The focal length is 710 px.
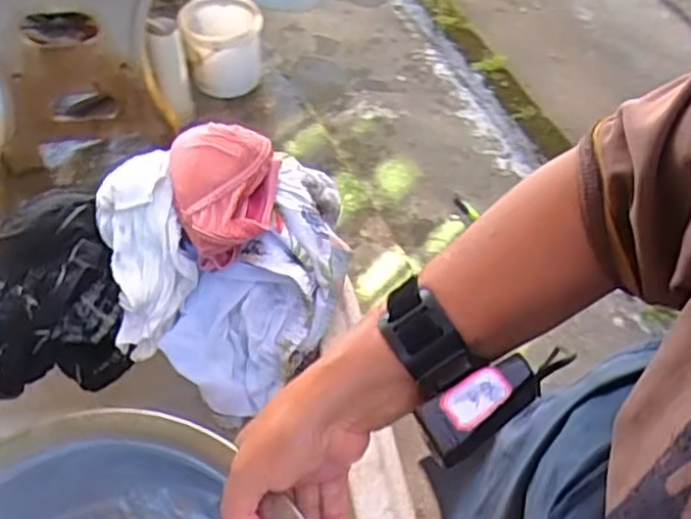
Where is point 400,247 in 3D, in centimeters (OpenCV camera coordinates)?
(13.3, -2.8, 170.2)

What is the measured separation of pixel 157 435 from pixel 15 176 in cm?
153.7

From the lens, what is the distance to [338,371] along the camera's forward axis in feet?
1.30

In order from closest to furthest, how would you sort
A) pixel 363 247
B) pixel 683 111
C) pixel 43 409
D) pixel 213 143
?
pixel 683 111 → pixel 213 143 → pixel 43 409 → pixel 363 247

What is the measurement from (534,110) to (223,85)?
92.3 cm

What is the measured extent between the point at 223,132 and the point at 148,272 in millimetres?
136

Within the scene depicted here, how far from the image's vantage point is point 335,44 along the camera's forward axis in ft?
8.05

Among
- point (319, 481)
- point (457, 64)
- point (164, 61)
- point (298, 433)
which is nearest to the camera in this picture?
point (298, 433)

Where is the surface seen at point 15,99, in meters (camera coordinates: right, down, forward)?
(-0.776, -0.376, 1.682)

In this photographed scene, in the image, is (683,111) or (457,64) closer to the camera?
(683,111)

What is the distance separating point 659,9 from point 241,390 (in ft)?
7.76

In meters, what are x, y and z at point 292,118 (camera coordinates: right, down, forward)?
(-0.148, -0.395, 1.980)

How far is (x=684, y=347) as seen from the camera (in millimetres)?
291

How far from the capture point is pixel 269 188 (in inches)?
24.48

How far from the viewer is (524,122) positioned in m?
2.08

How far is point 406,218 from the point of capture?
1883mm

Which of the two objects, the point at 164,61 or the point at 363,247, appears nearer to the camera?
the point at 363,247

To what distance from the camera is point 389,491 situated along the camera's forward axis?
0.54m

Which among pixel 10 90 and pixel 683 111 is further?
pixel 10 90

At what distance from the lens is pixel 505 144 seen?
2.02 metres

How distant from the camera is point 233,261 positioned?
1.974 ft

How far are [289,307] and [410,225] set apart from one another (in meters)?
1.25

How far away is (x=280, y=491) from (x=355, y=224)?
1.34 metres
